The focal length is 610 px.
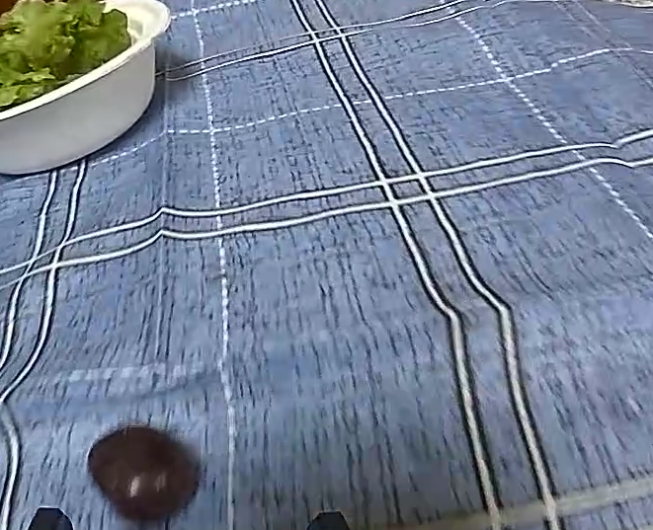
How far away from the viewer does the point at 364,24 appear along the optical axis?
14.16 inches

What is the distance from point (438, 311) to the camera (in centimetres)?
19.2

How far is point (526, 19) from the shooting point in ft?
1.144

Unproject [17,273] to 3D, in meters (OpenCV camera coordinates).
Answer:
(-0.131, 0.001, 0.237)

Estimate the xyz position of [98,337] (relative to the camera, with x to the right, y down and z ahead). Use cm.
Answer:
(-7.9, 2.4, 20.0)

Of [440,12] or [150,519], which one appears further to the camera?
[440,12]

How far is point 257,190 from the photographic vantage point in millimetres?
256

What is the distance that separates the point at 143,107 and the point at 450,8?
0.673 feet

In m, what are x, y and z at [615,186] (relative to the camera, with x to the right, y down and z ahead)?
(0.120, -0.036, 0.228)

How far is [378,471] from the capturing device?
157mm

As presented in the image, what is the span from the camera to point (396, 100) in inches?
11.65

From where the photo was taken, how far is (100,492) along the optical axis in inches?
6.19

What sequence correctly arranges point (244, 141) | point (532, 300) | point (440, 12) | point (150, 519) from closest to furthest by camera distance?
point (150, 519), point (532, 300), point (244, 141), point (440, 12)

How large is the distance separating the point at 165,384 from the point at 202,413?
1.7cm

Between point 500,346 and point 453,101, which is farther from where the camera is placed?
point 453,101

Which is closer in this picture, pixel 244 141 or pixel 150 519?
pixel 150 519

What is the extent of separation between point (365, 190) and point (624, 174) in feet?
0.369

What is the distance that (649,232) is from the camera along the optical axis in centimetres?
20.7

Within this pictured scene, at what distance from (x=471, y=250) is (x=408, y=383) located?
63mm

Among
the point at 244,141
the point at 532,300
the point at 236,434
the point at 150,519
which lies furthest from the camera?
the point at 244,141

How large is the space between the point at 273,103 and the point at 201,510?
0.222m

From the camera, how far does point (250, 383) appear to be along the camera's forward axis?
0.179 metres

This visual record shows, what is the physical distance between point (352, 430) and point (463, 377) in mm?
37
